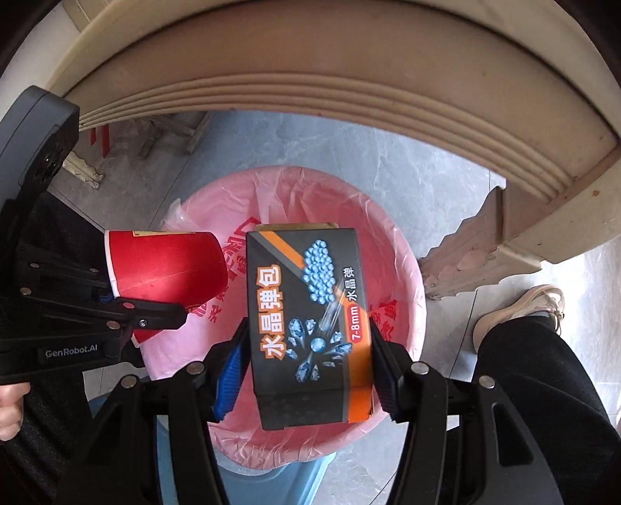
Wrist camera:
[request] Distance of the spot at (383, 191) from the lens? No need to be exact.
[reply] 48 cm
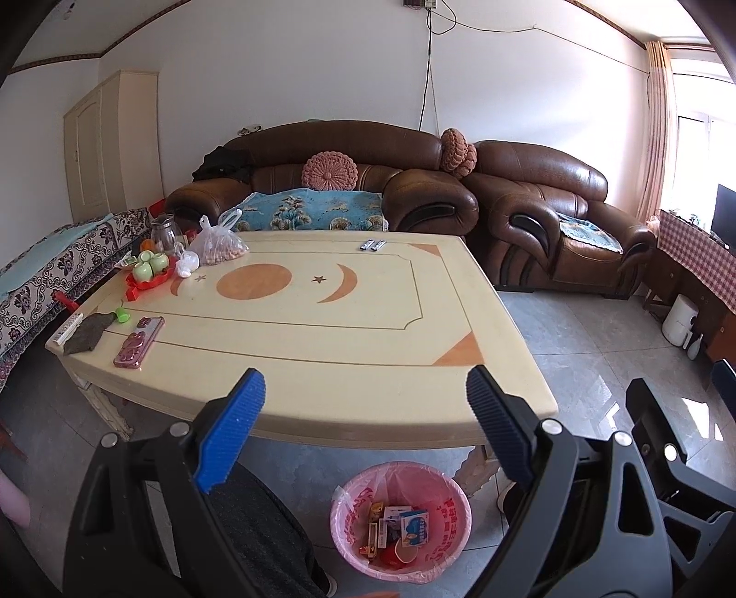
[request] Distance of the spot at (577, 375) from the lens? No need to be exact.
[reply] 99 cm
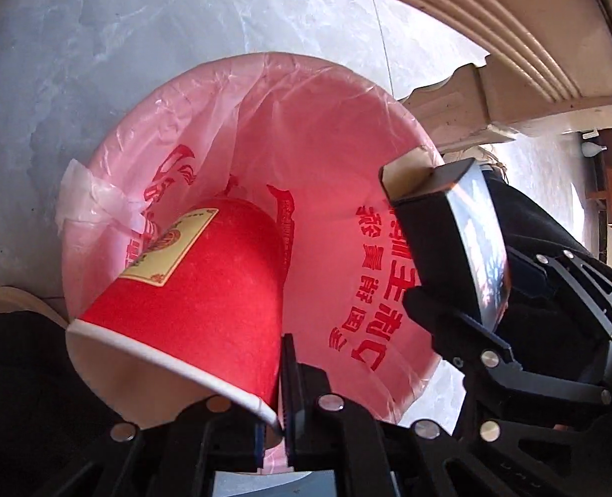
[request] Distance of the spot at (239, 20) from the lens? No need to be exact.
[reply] 40 cm
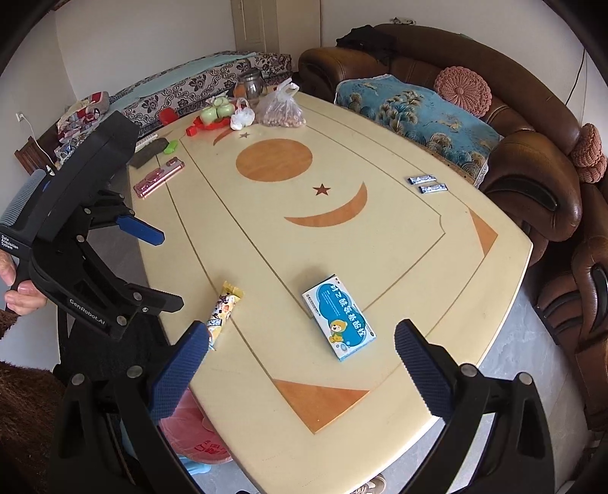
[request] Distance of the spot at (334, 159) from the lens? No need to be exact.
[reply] 55 cm
